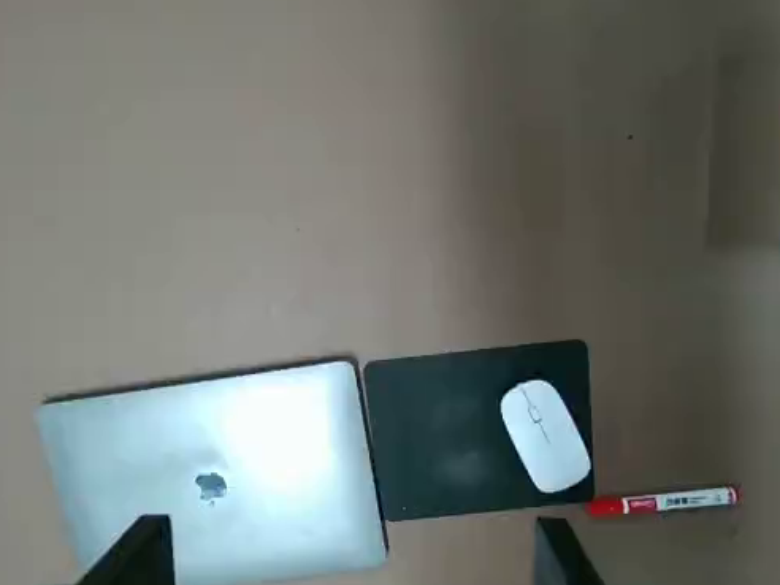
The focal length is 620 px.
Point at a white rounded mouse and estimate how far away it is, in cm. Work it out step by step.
Position in the image: (549, 443)
Edge pixels: (519, 384), (570, 486)
Apparent span = √((570 − 519)² + (486 − 384)²) = 114 px
Real span ≈ 11.1 cm
Distance = focal length × real span ÷ apparent span = 620 × 11.1 ÷ 114 = 60.4 cm
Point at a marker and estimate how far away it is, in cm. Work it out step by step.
Position in the image: (722, 495)
Edge pixels: (587, 508), (740, 494)
Apparent span = √((740 − 587)² + (508 − 494)²) = 154 px
Real span ≈ 14.8 cm
Distance = focal length × real span ÷ apparent span = 620 × 14.8 ÷ 154 = 59.6 cm
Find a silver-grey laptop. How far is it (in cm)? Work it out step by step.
Position in the image: (256, 460)
Edge pixels: (63, 505), (370, 462)
Apparent span = √((370 − 63)² + (505 − 462)²) = 310 px
Real span ≈ 30.3 cm
Distance = focal length × real span ÷ apparent span = 620 × 30.3 ÷ 310 = 60.6 cm
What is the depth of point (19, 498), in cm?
59.9
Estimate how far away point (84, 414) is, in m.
0.573
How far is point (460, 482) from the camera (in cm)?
59.0
